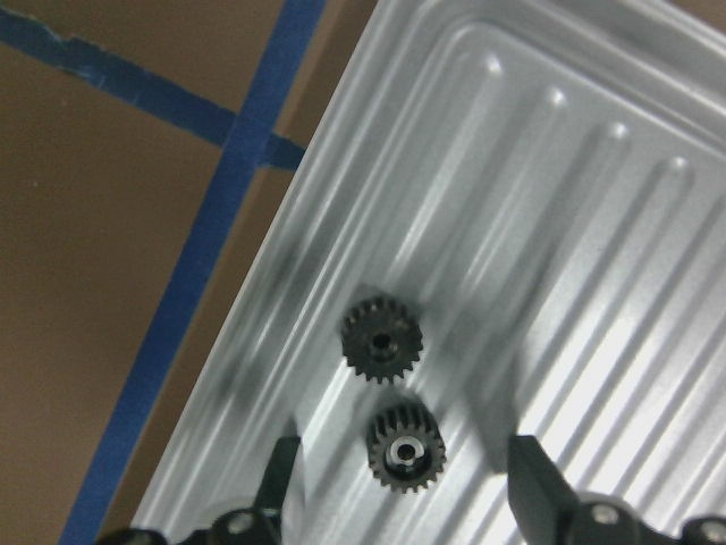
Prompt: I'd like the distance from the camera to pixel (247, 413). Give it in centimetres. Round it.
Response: 15 cm.

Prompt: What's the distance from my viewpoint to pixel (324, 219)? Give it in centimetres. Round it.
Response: 14 cm.

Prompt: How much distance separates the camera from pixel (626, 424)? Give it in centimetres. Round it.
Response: 15 cm.

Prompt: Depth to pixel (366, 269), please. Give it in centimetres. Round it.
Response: 14 cm.

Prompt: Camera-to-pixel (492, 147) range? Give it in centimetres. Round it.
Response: 14 cm.

